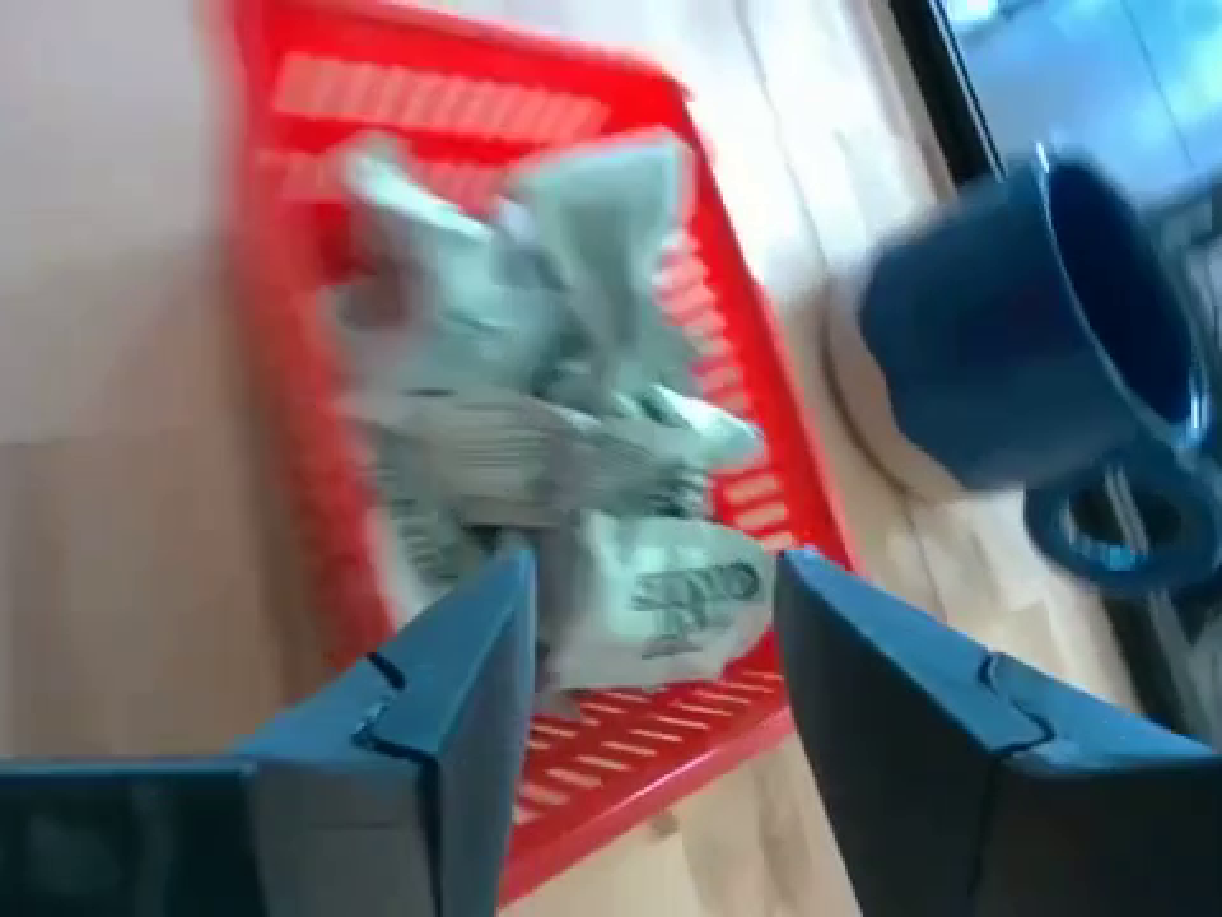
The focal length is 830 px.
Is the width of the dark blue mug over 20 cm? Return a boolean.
False
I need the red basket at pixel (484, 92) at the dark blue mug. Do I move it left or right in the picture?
Right
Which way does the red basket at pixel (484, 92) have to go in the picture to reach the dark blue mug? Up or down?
Down
